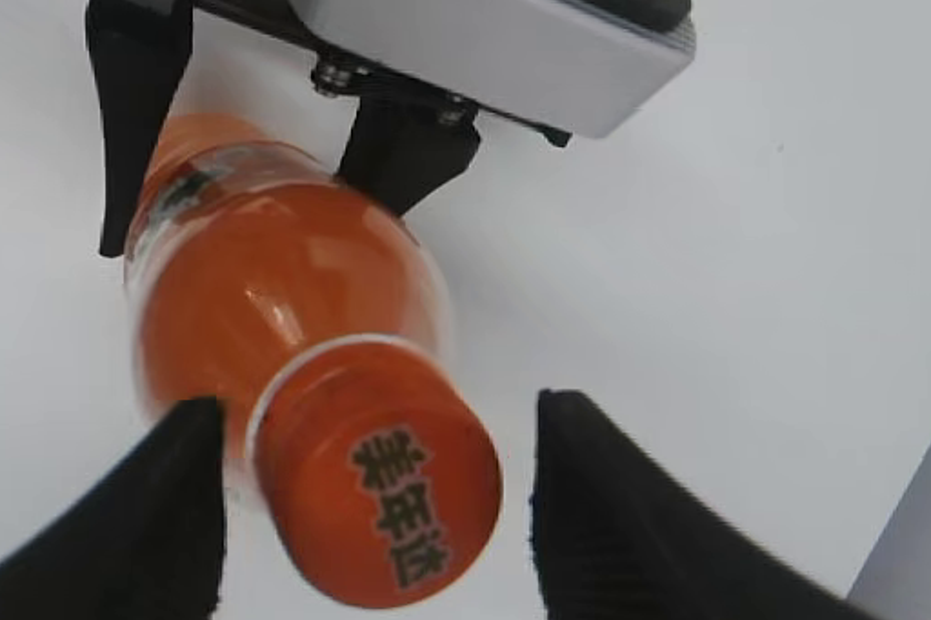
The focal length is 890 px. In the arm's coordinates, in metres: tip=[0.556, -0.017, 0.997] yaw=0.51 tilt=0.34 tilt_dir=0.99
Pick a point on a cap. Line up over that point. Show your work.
Cap: pixel (382, 490)
Spot straight below the gripper: (386, 466)
Error right in the picture ≈ -0.003 m
Error up in the picture ≈ 0.002 m
Picture right, in the arm's axes = (cos(yaw), sin(yaw)) = (cos(0.51), sin(0.51)) = (0.873, 0.488)
Picture up, in the arm's axes = (-sin(yaw), cos(yaw)) = (-0.488, 0.873)
Move = error right · picture right + error up · picture up = -0.003 · (0.873, 0.488) + 0.002 · (-0.488, 0.873) = (-0.004, 0.000) m
Goal = tip + move = (0.556, -0.017) + (-0.004, 0.000) = (0.552, -0.017) m
Distance to move = √((-0.004)² + 0.000²) = 0.004 m
Lined up before the move (within 0.02 m)? 0.004 < 0.02, so yes
